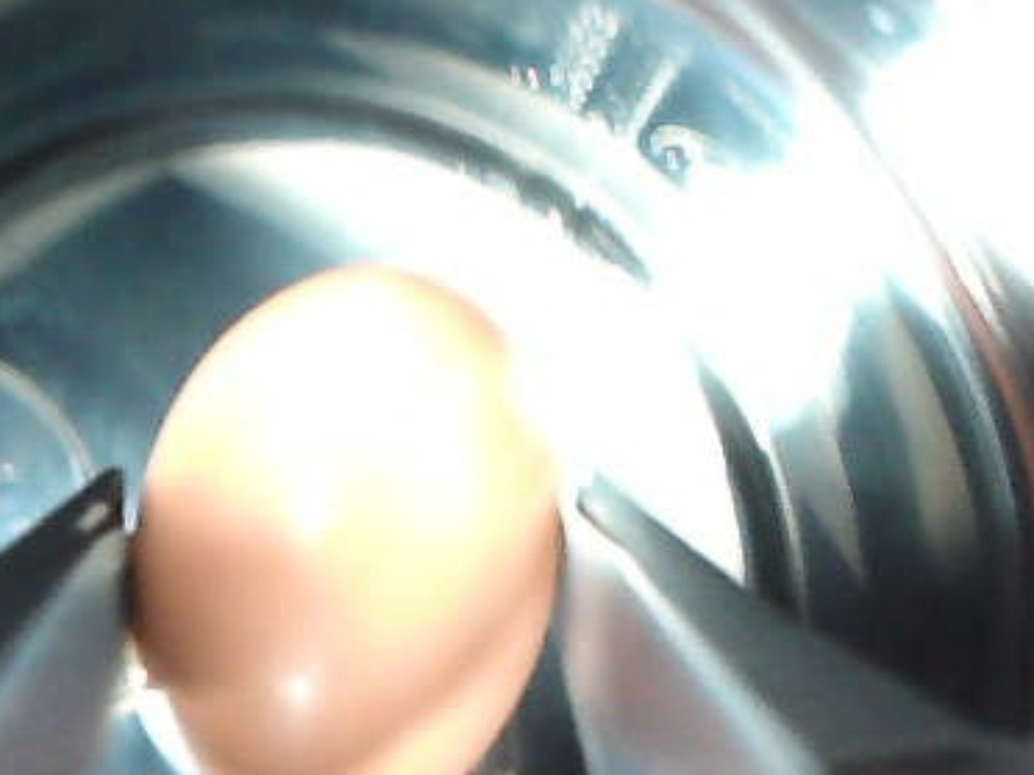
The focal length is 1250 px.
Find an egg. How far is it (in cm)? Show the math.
Pixel: (346, 540)
Endpoints: (132, 552), (560, 552)
Size in pixels = 560 - 132 = 428 px
Real size ≈ 4.3 cm
Distance from the camera = focal length × real size / size in pixels = 1250 × 4.3 / 428 = 12.6 cm
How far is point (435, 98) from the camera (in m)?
0.203
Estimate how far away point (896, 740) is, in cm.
8.4
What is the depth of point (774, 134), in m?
0.165
